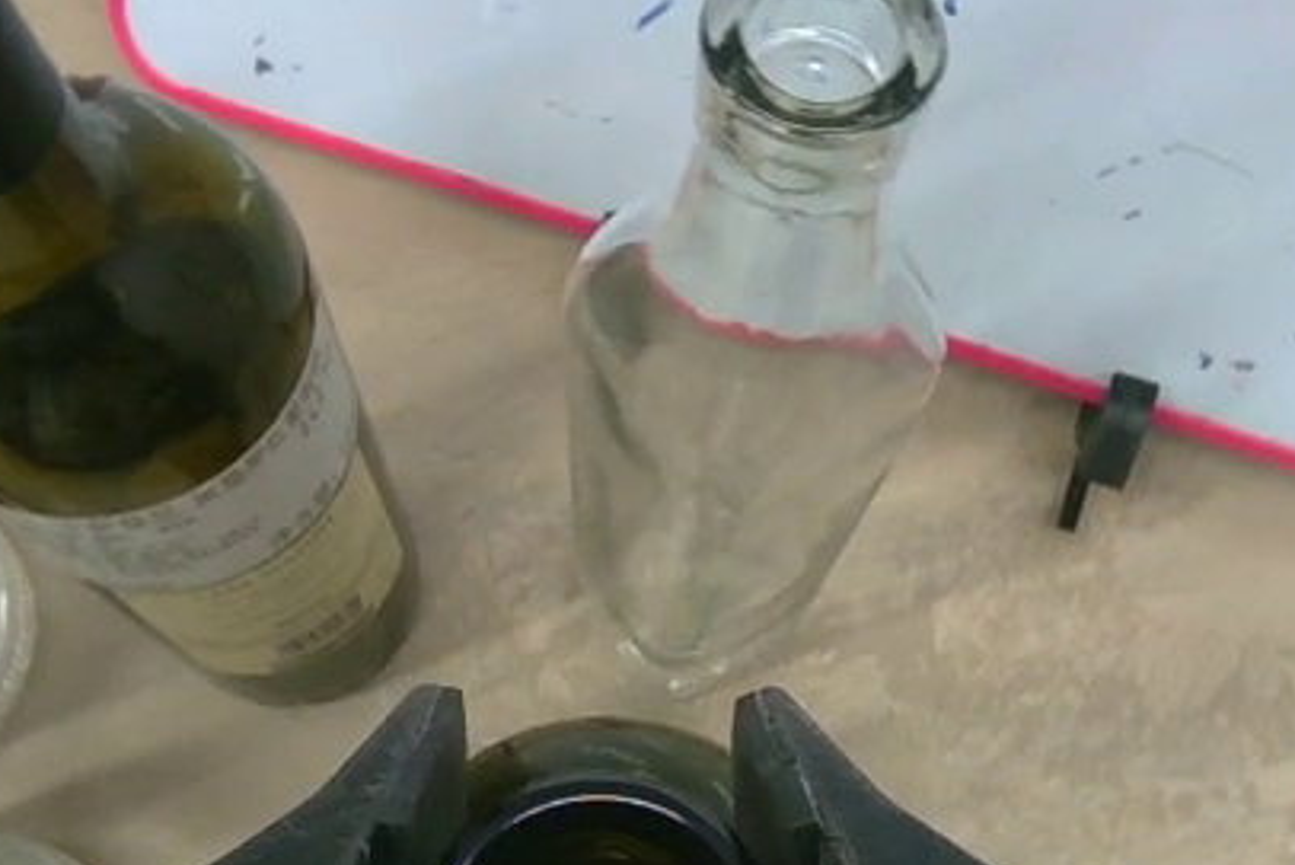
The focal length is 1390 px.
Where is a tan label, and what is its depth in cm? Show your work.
Location: (256, 624)
Edges: (175, 645), (393, 524)
Span in the image = √((393 - 175)² + (645 - 524)²) = 249 px
Physical span ≈ 5.7 cm
Distance from the camera = focal length · physical span / span in the image = 1390 · 5.7 / 249 = 31.8 cm
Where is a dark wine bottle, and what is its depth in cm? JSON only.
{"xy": [97, 336], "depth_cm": 20.8}
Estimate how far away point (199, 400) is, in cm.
22.1
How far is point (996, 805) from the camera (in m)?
0.395
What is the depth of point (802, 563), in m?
0.303
